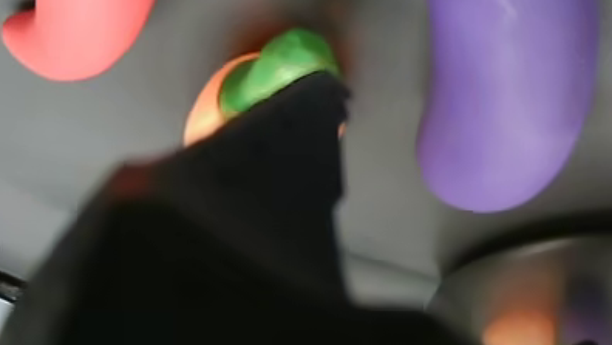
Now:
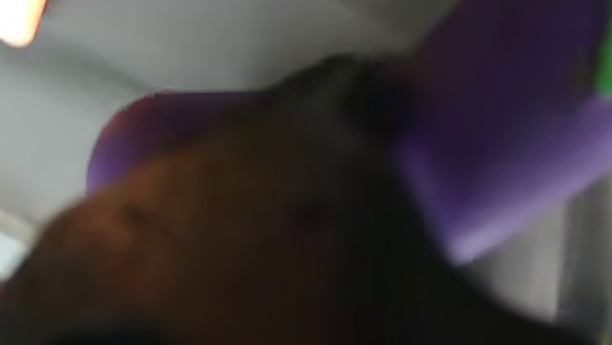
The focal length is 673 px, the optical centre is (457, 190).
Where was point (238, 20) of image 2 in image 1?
[432, 212]
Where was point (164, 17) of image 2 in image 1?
[374, 215]
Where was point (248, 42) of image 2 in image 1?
[441, 224]
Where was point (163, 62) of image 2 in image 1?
[375, 242]
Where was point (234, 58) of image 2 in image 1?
[432, 235]
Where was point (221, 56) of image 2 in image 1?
[422, 235]
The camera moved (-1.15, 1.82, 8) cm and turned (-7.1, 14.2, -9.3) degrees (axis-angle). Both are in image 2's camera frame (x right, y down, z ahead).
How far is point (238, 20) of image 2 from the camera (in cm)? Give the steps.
Same point in image 1: (432, 212)
Lens distortion: too large to triangulate
Depth ≈ 18.1 cm
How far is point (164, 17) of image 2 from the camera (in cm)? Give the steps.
Same point in image 1: (374, 215)
Lens distortion: too large to triangulate
Depth ≈ 18.0 cm
